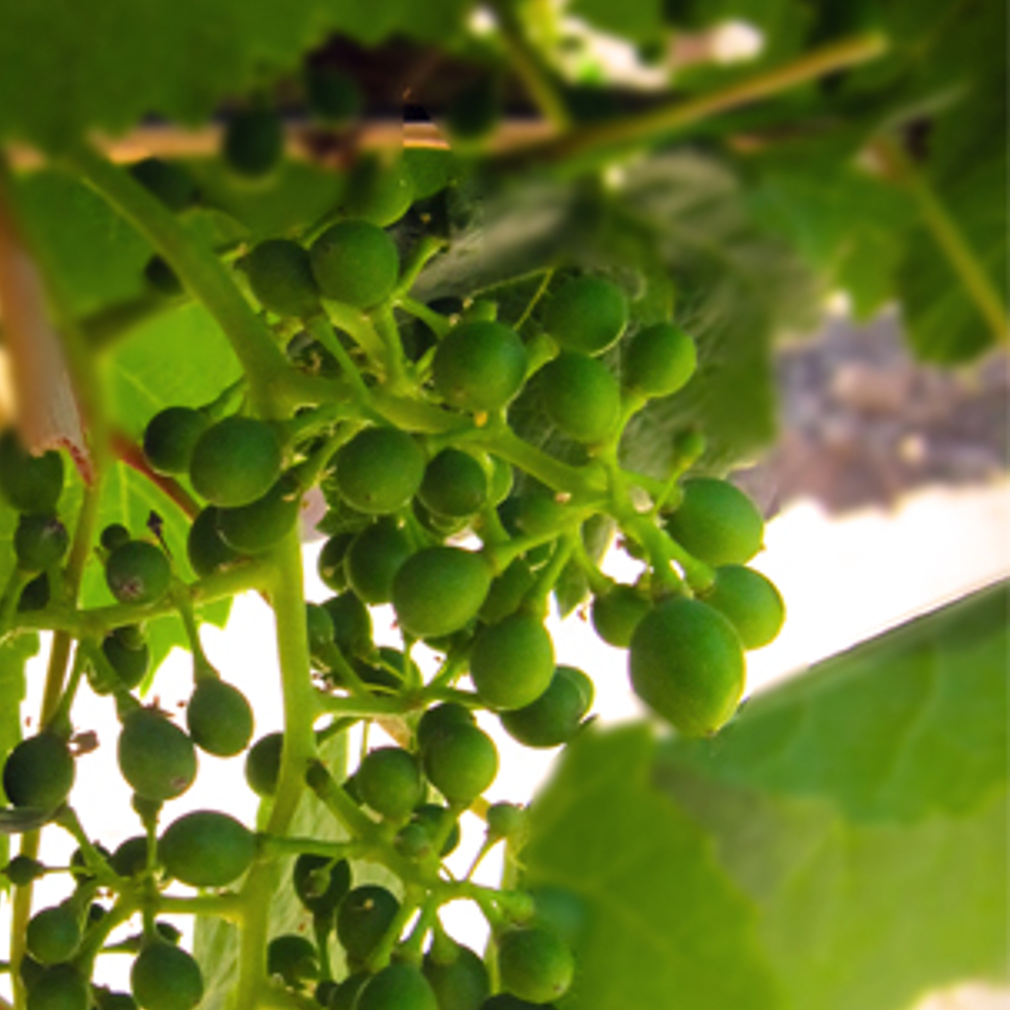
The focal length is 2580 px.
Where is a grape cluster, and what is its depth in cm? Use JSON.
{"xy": [391, 811], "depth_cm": 26.8}
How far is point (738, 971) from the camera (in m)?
0.193
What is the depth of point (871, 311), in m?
0.197
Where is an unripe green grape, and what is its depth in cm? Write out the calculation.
Position in the image: (688, 665)
Edge pixels: (665, 601), (711, 731)
Apparent size = √((711 − 665)² + (731 − 601)²) = 138 px
True size ≈ 1.2 cm
Distance = focal length × true size ÷ apparent size = 2580 × 1.2 ÷ 138 = 22.4 cm
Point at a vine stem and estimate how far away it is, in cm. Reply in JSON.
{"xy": [278, 808], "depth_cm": 26.5}
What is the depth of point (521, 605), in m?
0.257
